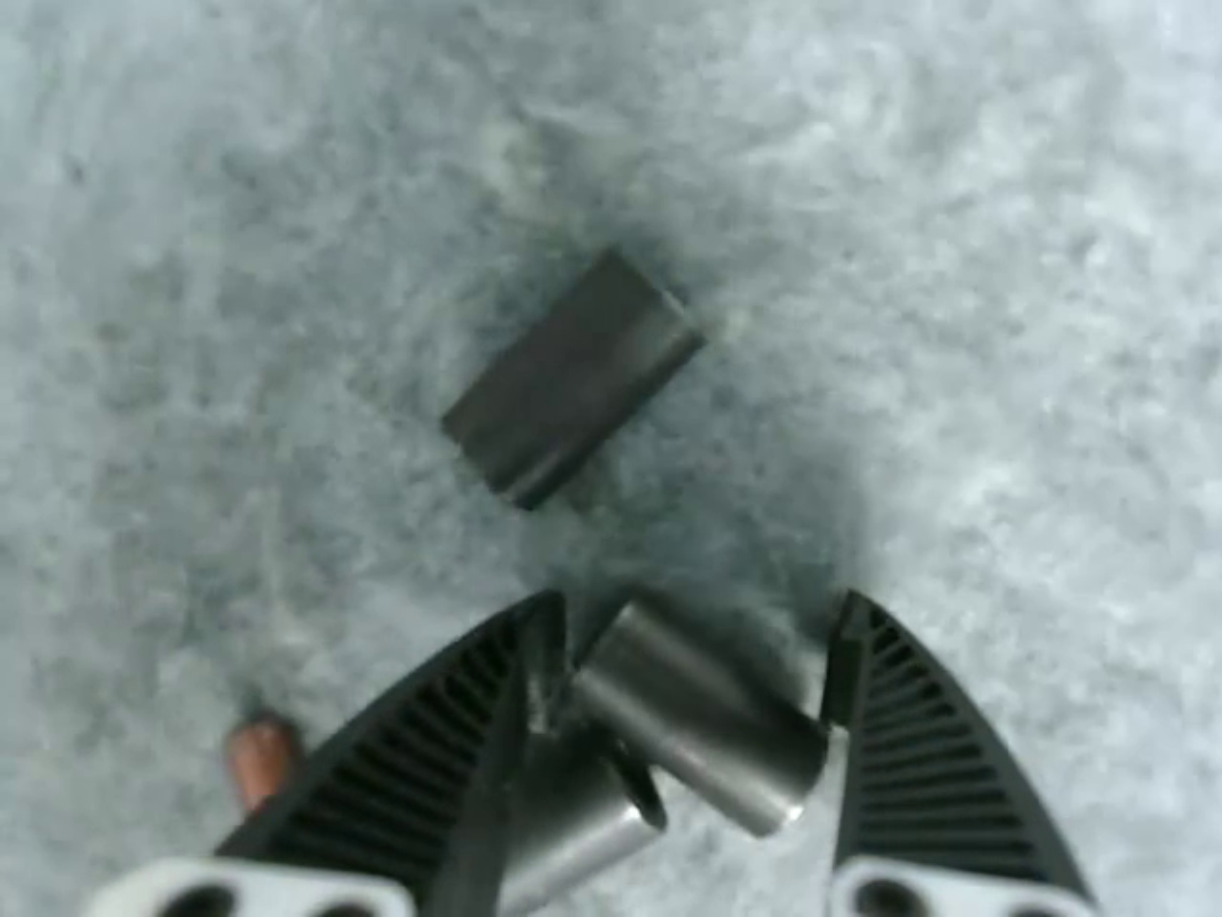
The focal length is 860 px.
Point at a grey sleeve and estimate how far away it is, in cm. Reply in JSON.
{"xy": [705, 719], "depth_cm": 10.6}
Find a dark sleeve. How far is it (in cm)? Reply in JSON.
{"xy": [575, 375], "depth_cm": 10.6}
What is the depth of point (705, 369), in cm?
11.7
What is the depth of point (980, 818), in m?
0.082
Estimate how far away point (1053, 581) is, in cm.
11.8
